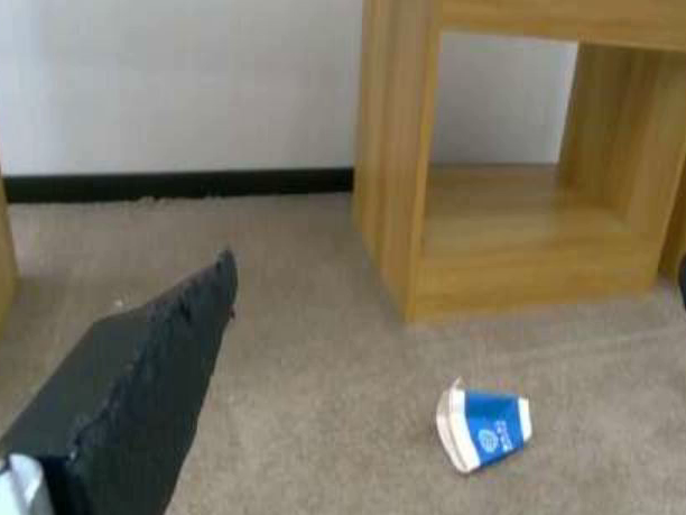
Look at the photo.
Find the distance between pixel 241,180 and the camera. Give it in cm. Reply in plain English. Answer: 129.6 centimeters or so.
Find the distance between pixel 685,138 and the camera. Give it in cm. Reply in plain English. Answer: 96.1 centimeters or so.
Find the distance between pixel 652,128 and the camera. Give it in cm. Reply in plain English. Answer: 103.2 centimeters or so.
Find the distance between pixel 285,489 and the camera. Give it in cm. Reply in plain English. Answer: 67.9 centimeters or so.
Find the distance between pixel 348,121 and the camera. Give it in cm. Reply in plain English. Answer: 132.3 centimeters or so.
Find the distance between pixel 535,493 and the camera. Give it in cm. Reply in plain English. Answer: 67.6 centimeters or so.
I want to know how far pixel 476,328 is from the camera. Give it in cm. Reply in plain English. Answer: Depth: 95.2 centimeters.
